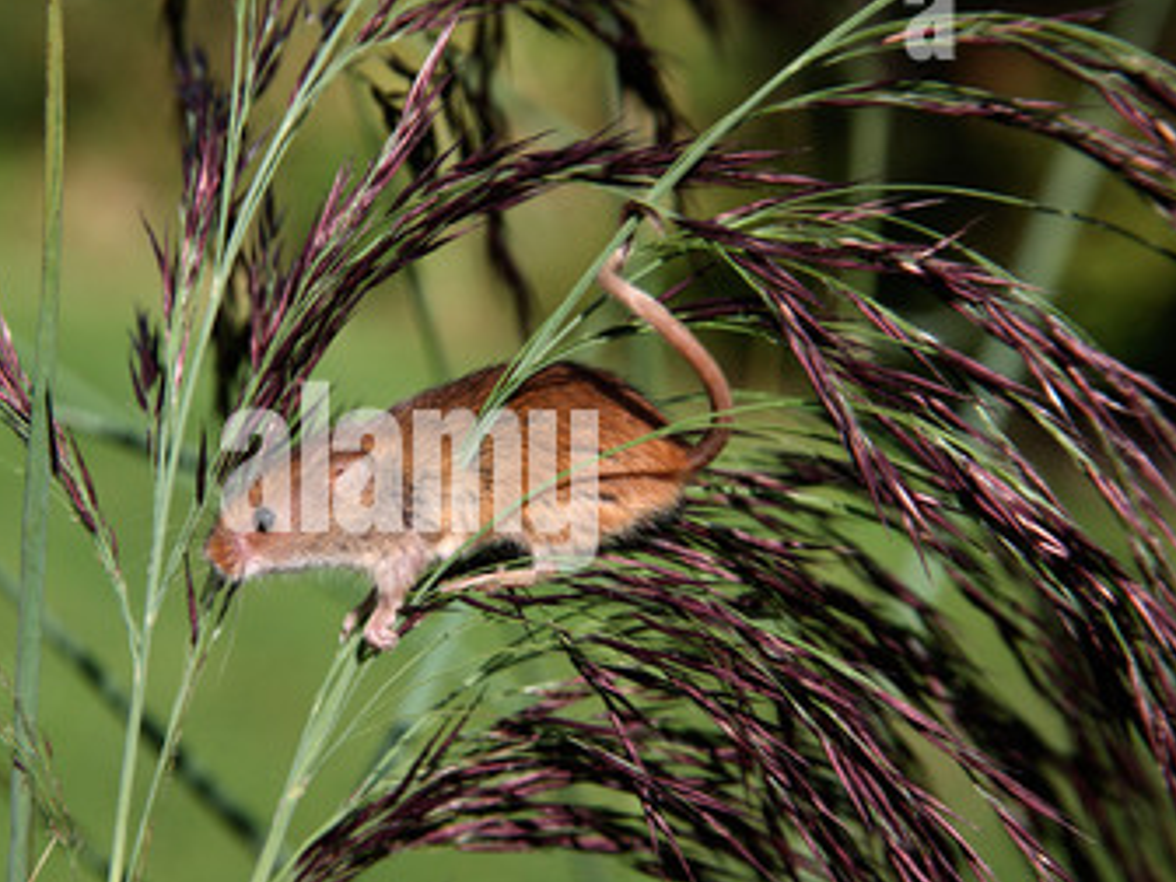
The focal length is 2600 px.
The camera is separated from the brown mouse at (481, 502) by 310 millimeters.
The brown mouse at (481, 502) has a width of 24 millimeters.
